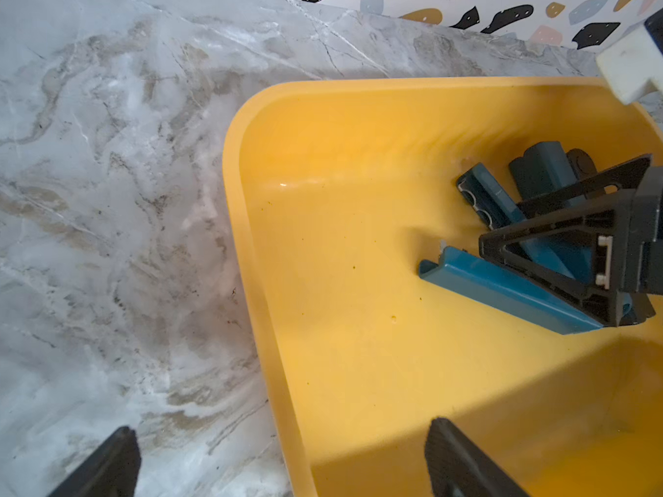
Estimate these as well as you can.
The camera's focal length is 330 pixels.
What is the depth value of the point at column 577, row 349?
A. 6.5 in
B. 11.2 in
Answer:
B
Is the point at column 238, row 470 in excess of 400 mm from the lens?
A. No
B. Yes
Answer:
A
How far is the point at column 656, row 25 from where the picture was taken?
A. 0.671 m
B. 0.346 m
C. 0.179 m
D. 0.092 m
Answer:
C
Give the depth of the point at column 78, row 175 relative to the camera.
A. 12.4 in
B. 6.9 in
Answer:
B
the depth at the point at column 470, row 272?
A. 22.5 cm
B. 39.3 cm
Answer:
A
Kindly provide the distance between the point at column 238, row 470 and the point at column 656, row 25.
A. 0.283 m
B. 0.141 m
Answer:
A
